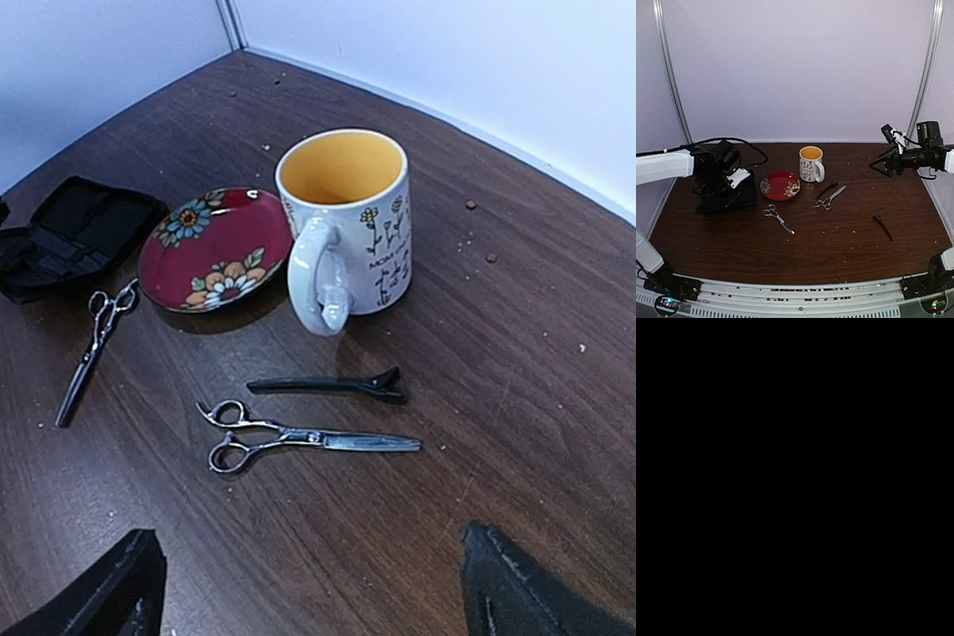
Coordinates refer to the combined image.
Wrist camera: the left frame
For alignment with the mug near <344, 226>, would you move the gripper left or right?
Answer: Right for the mug near <344, 226>.
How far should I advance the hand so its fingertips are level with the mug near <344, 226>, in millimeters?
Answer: 207 mm forward.
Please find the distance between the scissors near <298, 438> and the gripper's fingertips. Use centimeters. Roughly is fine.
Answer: I estimate 22 cm.
